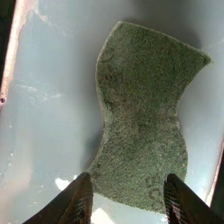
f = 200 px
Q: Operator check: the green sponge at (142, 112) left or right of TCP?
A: right
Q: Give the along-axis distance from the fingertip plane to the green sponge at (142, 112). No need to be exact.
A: 5cm
